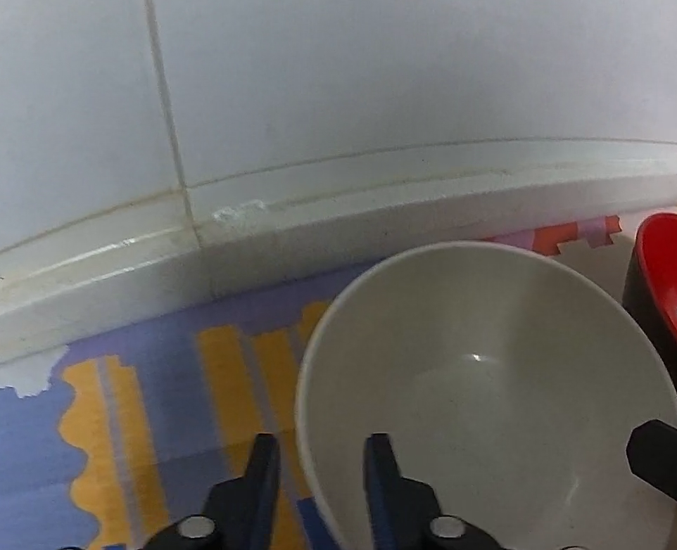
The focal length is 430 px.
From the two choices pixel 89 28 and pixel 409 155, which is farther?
pixel 409 155

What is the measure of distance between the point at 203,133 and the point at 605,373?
170mm

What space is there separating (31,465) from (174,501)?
64 mm

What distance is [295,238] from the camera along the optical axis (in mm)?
177

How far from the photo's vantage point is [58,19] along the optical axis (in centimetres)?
9.1

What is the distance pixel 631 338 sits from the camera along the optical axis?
13.1 centimetres

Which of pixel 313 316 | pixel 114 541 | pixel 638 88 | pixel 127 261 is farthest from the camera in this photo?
pixel 638 88

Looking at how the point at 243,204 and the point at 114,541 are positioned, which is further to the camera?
the point at 243,204

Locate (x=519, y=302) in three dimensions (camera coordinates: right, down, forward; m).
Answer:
(0.068, 0.009, 0.154)

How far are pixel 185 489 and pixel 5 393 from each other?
0.303 ft

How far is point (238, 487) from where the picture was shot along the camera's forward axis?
0.276 ft

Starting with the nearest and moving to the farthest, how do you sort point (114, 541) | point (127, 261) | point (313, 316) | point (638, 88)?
point (114, 541), point (127, 261), point (313, 316), point (638, 88)

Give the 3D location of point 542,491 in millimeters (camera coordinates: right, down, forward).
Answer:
(77, 77, 132)

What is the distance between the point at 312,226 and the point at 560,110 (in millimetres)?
145

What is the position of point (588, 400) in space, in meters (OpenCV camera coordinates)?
(0.097, 0.045, 0.141)

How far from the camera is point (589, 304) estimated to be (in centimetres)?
14.2

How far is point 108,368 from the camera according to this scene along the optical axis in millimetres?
153

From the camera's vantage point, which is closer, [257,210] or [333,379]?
[333,379]

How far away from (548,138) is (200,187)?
177mm

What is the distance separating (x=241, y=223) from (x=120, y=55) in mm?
82

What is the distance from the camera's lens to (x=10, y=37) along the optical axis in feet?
0.282

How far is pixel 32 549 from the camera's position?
4.19 inches

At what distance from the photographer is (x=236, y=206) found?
6.64 inches
